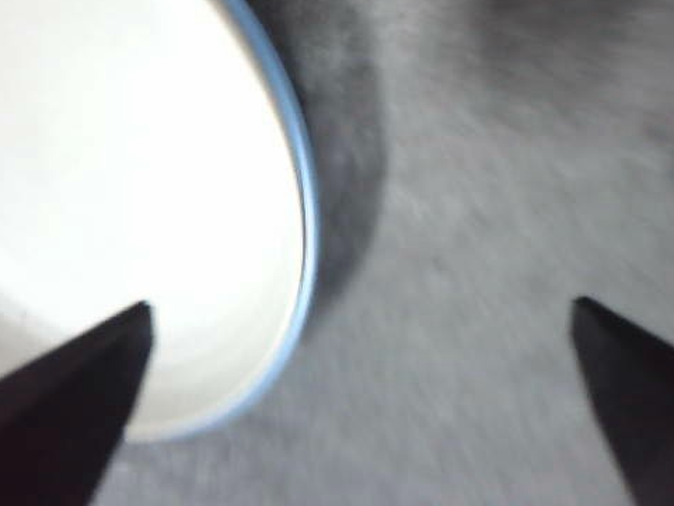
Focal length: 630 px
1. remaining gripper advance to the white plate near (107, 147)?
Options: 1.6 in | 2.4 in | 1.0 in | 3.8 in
3.8 in
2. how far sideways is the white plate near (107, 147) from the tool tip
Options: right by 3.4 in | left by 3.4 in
left by 3.4 in
